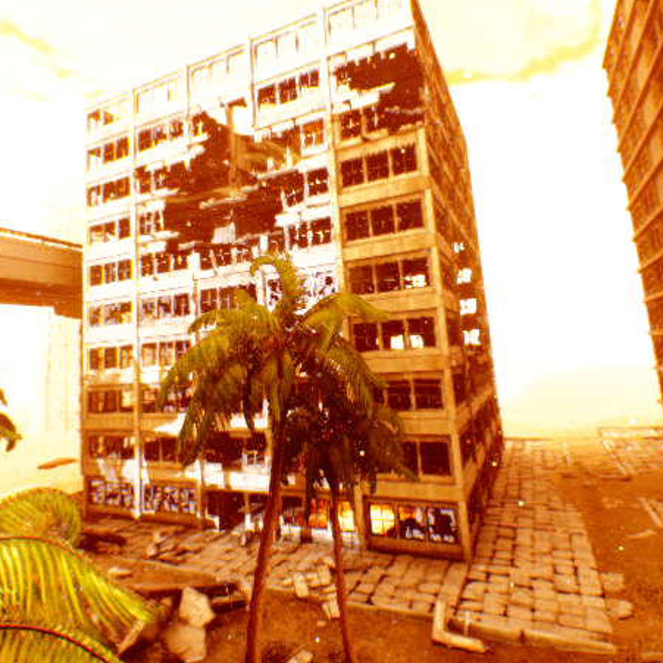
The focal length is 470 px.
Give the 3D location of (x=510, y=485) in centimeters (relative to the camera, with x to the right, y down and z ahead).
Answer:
(1212, 1033, 3455)

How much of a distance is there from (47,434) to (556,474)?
73062 millimetres

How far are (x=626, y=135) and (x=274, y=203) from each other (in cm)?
3283

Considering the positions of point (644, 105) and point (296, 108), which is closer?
point (296, 108)

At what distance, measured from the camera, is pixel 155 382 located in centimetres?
3034

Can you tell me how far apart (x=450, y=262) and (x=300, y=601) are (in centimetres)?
1890

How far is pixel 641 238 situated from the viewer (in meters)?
43.7

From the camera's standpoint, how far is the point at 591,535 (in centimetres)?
2563

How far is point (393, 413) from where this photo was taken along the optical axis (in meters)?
15.8

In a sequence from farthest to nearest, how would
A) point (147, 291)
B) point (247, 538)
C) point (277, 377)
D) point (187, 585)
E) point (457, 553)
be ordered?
1. point (147, 291)
2. point (247, 538)
3. point (457, 553)
4. point (187, 585)
5. point (277, 377)

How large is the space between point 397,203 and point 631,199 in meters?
31.0

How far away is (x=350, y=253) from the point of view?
25.2m

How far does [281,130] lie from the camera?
27.1 metres

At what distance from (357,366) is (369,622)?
11259mm

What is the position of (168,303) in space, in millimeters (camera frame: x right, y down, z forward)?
(-14050, -2555, 39122)

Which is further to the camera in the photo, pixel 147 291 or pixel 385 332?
pixel 385 332

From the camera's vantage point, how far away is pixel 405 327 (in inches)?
951

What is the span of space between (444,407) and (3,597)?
19.9 metres

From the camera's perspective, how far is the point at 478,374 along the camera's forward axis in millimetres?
35601

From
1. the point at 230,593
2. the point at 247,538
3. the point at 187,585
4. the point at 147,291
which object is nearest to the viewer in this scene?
the point at 187,585

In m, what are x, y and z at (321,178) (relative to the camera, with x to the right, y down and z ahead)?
(-0.75, -9.95, 29.45)

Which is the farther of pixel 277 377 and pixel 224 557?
pixel 224 557

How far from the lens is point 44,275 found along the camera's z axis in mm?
33111
